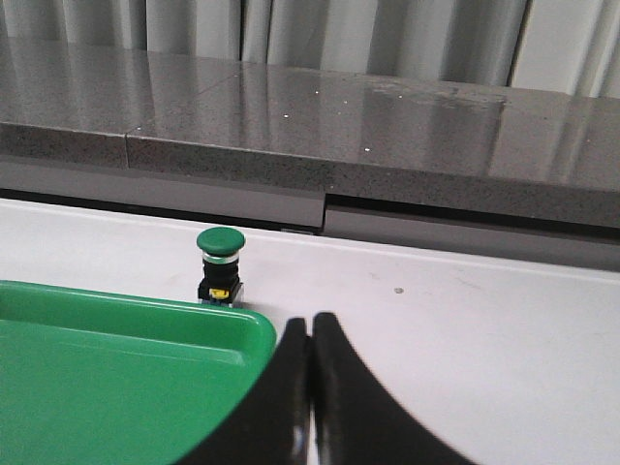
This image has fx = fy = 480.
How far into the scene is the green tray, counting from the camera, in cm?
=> 33.8 centimeters
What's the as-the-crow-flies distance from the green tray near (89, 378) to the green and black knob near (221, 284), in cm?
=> 11.2 centimeters
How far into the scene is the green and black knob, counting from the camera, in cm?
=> 38.3 centimeters
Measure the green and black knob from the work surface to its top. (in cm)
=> 7.6 centimeters
